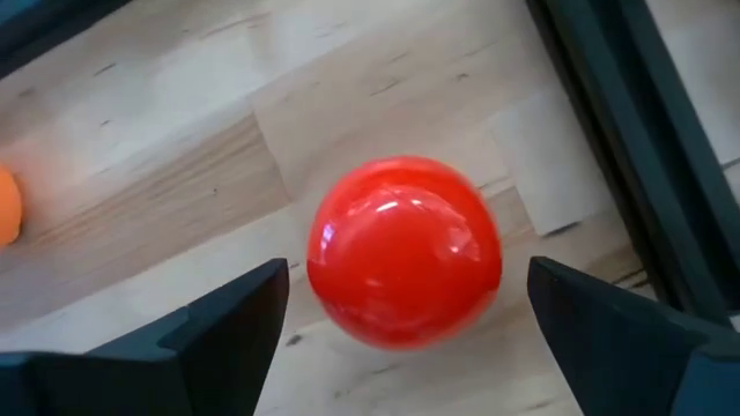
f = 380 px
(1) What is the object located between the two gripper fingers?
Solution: It is a shiny, round red object that resembles a ball or a piece of fruit.
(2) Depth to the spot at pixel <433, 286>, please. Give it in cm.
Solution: 9.3
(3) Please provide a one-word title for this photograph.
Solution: Gripping
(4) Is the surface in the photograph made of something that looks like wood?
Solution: Yes, it appears wooden.
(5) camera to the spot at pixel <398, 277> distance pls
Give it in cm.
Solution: 9.4
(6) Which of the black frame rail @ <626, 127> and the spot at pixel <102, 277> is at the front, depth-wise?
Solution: black frame rail @ <626, 127>
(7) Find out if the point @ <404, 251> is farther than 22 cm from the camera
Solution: No
